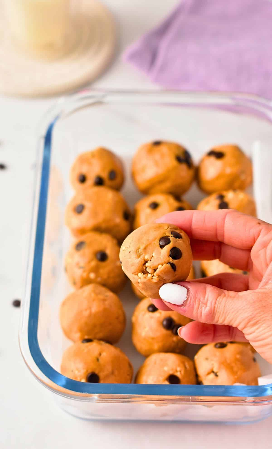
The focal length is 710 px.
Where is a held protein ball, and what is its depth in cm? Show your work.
Pixel: (156, 257)
Edge pixels: (128, 276), (187, 235)
Span in pixels = √((187 - 128)² + (276 - 235)²) = 72 px
True span ≈ 3.5 cm
Distance = focal length × true span / span in pixels = 710 × 3.5 / 72 = 34.5 cm
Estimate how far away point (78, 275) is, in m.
0.432
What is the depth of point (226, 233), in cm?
37.5
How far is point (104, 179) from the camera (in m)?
0.477
